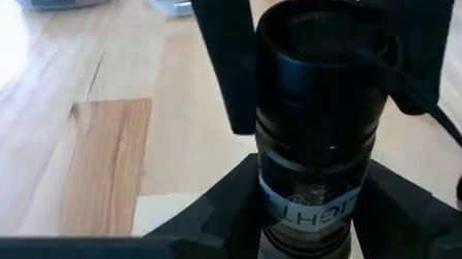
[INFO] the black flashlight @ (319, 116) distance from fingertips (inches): 2
